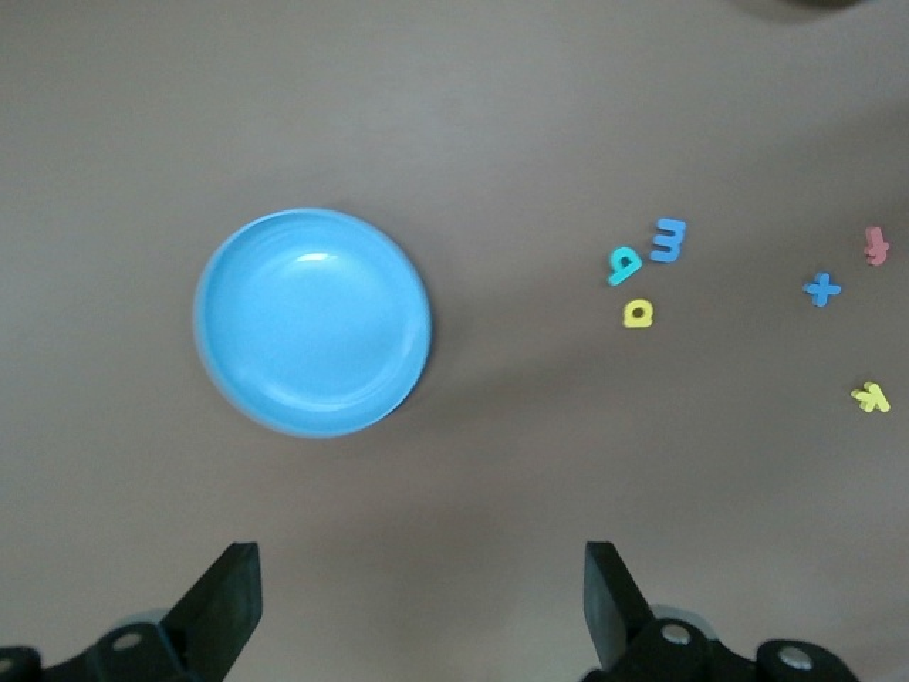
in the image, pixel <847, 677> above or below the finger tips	below
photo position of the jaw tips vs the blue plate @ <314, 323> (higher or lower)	lower
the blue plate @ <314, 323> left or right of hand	left
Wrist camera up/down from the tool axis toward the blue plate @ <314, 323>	up
